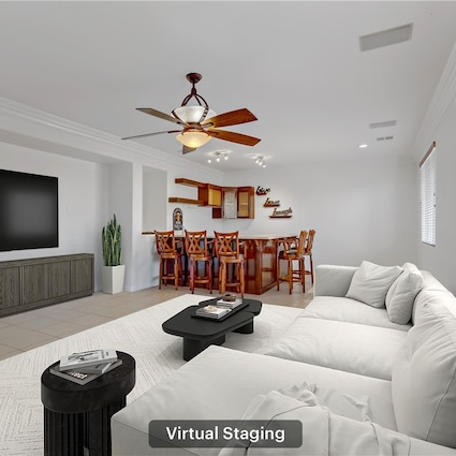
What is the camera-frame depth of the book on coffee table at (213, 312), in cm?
296.7
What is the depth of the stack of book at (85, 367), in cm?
156.0
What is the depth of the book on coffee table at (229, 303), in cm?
324.5
